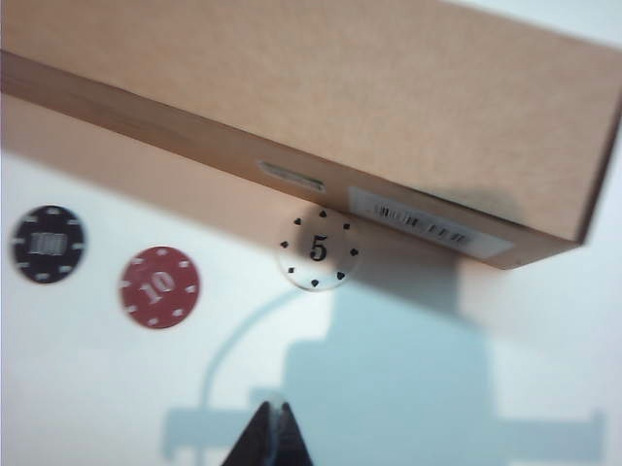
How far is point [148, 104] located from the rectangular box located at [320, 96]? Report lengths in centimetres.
6.1 cm
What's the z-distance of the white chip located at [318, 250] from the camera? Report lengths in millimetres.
202 mm
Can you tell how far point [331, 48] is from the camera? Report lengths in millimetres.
143 mm
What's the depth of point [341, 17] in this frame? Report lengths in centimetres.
14.4 cm
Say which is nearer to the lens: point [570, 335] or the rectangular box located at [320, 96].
The rectangular box located at [320, 96]
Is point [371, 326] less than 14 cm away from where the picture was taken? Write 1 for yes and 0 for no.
0
